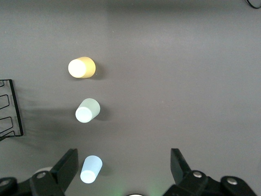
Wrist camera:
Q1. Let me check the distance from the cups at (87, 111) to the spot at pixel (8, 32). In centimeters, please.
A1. Looks like 39.4 centimeters.

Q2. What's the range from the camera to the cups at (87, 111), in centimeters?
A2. About 51.1 centimeters.

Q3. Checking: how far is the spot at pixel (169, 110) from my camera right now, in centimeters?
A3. Around 60.6 centimeters.

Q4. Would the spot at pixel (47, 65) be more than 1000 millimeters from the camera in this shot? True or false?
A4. False

